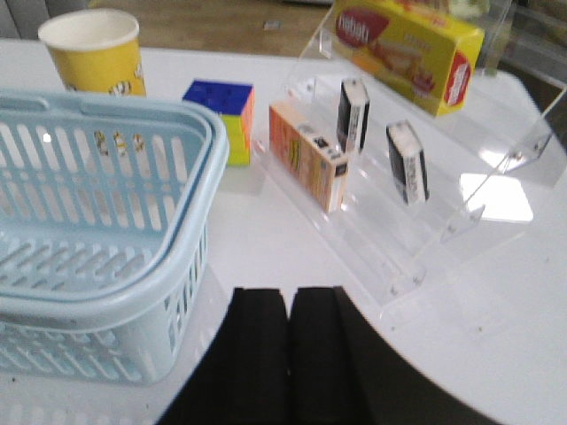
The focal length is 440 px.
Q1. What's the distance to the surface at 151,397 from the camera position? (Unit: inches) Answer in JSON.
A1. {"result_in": 15.3}

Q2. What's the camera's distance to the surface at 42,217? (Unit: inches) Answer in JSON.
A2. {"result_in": 19.8}

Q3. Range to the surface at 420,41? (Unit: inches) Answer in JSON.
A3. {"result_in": 17.2}

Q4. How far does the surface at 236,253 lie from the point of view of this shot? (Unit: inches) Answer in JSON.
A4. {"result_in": 20.1}

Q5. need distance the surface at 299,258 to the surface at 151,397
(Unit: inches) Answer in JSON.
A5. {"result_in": 8.3}

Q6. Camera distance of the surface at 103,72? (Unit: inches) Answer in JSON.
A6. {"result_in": 20.9}

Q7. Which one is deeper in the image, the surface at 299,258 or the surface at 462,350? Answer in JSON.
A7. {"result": "surface at 299,258"}

